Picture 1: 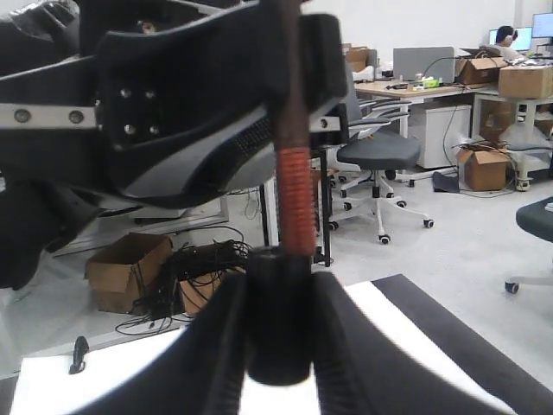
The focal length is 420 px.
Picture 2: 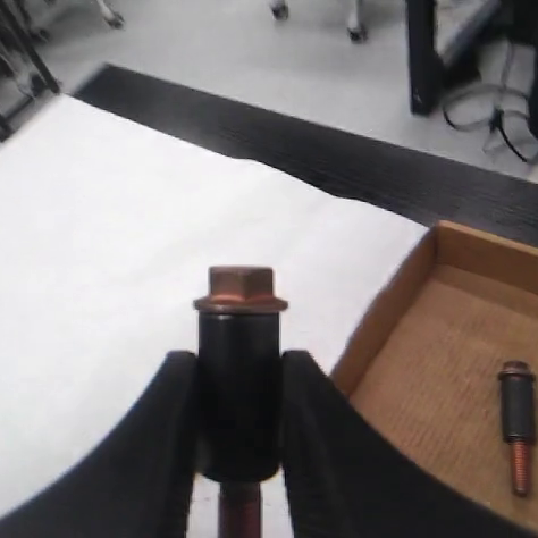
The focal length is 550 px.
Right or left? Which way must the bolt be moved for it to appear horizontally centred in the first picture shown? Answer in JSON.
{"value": "right"}
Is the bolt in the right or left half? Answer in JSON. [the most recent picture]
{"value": "right"}
